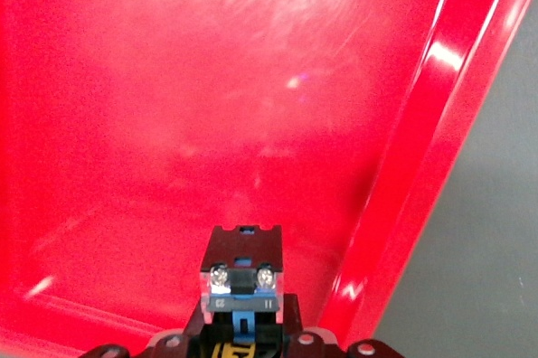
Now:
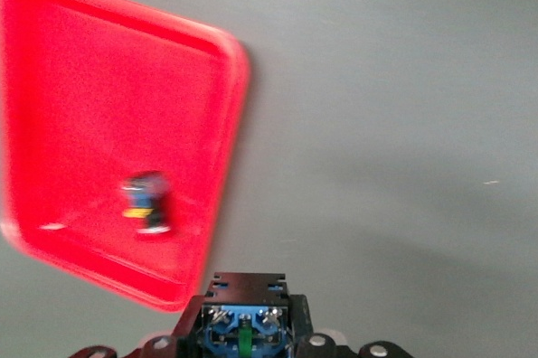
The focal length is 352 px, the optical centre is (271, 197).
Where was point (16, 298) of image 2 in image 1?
out of view
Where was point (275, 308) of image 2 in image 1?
moved
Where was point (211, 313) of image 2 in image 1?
moved
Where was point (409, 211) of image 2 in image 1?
out of view
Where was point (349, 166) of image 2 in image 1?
out of view
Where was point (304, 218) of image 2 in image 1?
out of view
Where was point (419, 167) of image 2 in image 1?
out of view
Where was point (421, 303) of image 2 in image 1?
out of view
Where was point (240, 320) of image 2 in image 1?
moved
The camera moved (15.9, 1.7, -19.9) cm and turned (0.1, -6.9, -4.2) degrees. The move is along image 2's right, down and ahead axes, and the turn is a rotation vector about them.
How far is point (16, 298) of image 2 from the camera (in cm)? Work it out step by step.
In image 1: out of view, so can't triangulate
Depth by eye ≈ 53.8 cm
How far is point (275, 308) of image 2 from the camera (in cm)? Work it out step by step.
In image 1: it moved, so can't triangulate
Depth by eye ≈ 13.1 cm
